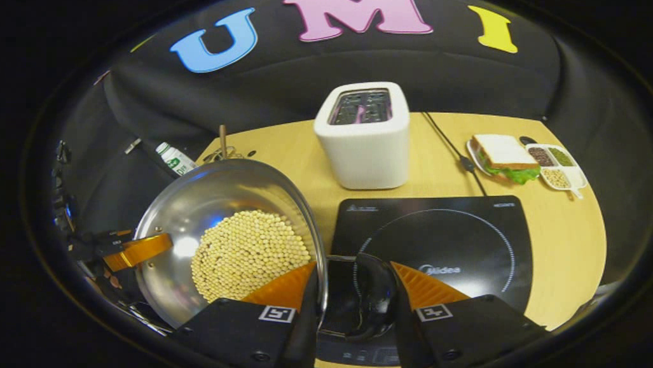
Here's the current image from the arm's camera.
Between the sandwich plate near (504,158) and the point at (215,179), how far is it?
47.5 cm
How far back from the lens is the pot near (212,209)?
22.0 cm
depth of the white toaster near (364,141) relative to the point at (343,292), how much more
4.9 cm
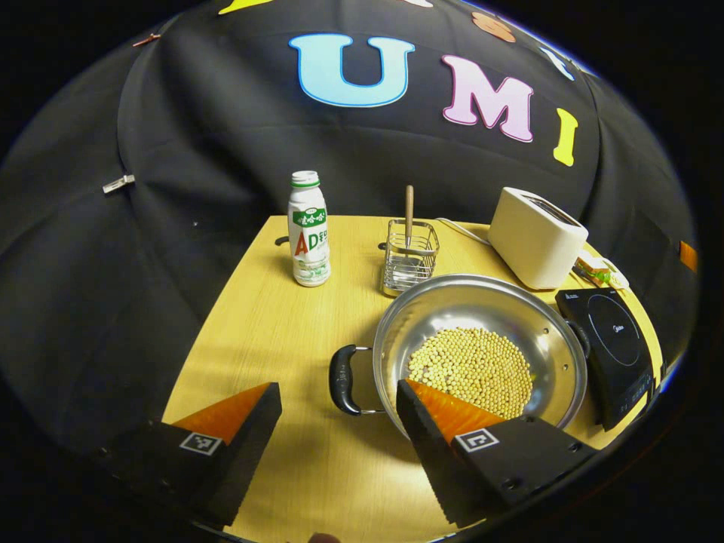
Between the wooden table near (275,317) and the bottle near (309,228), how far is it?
15.0 cm
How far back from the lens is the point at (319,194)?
31.4 cm
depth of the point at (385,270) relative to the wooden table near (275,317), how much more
5.5 cm
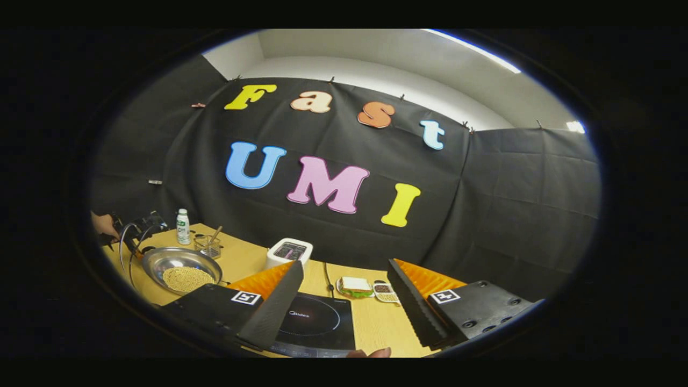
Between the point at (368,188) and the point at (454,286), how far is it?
79.3 cm
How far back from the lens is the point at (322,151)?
81.9 cm
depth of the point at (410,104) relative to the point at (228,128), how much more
15.7 cm
